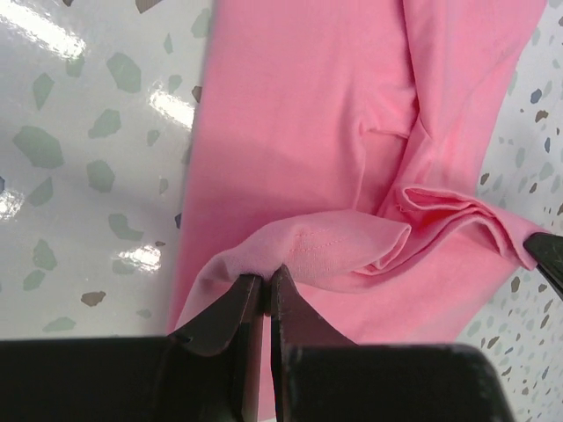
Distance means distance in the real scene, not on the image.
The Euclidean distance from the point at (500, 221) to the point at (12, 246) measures 269 mm.
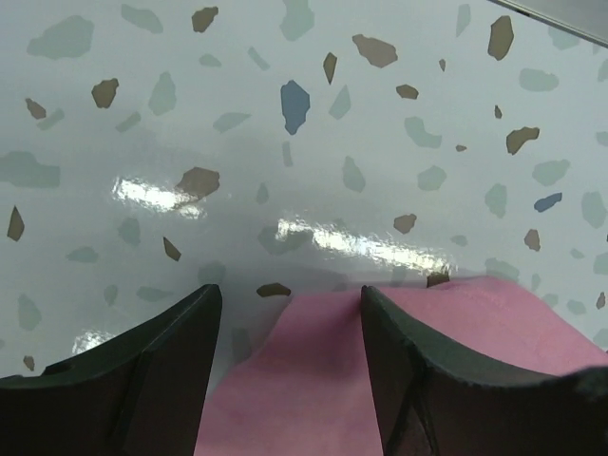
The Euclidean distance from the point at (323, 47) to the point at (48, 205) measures 126 mm.
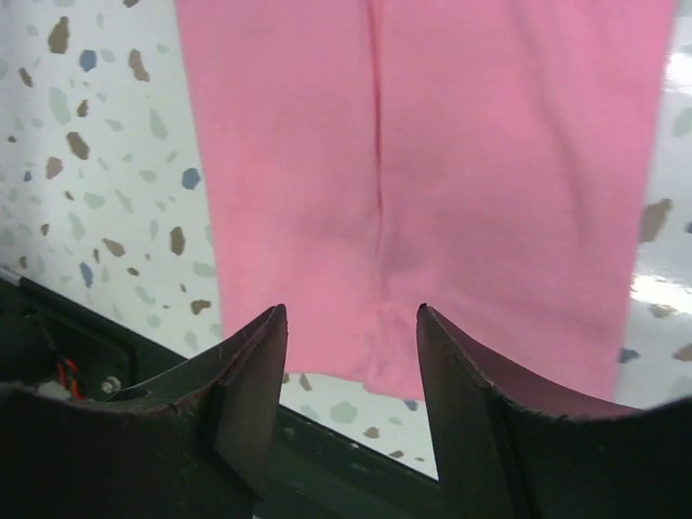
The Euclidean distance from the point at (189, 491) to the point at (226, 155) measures 215 mm.
